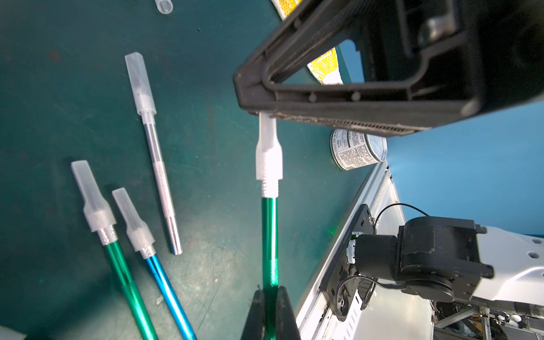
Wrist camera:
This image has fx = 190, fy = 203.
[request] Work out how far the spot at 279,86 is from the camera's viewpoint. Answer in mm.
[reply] 78mm.
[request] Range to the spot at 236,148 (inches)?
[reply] Estimated at 7.5in.
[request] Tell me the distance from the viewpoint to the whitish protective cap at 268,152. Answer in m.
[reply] Roughly 0.085m from the viewpoint.
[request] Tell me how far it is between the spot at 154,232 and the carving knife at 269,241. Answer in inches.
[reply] I get 3.8in.
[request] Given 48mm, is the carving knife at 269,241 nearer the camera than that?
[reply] no
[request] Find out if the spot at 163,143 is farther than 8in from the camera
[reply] no
